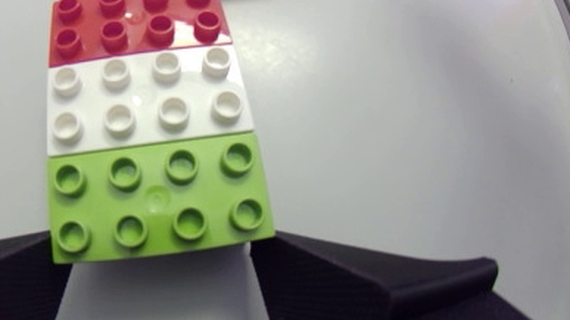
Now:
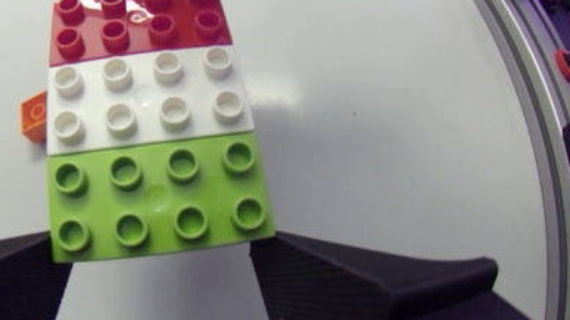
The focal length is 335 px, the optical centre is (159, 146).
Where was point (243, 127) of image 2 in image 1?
moved
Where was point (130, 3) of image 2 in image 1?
moved
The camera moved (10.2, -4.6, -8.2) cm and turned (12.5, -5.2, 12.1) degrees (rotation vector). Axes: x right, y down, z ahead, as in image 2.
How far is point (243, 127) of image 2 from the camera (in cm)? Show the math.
In image 1: it moved, so can't triangulate
Depth ≈ 10.2 cm
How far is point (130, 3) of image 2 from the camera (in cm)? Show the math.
In image 1: it moved, so can't triangulate
Depth ≈ 12.2 cm
